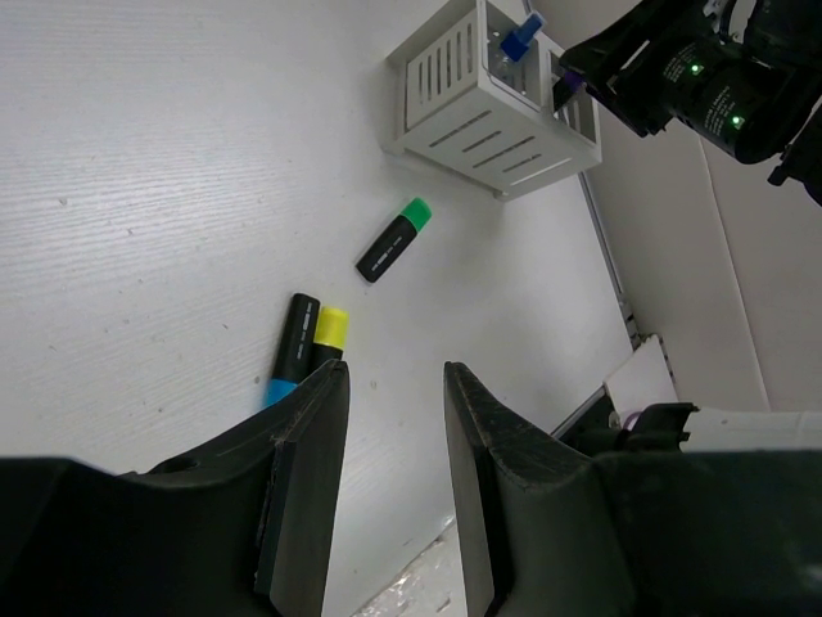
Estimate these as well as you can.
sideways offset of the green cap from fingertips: 0.01 m to the right
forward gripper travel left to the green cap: 0.31 m
